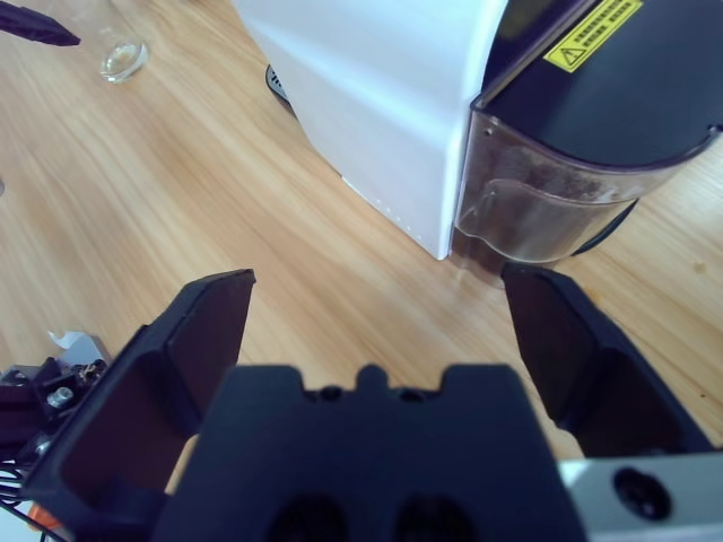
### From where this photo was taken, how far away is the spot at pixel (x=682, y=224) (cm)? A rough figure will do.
Depth: 26 cm.

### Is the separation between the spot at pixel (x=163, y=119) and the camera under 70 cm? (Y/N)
Y.

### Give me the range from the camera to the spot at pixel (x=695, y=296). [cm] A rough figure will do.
Depth: 25 cm.

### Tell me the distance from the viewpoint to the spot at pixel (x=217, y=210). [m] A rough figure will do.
Roughly 0.34 m.

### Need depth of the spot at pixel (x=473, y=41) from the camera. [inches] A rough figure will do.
4 in, roughly.

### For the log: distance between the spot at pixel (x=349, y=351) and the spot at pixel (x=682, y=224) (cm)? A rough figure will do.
It comes to 29 cm.

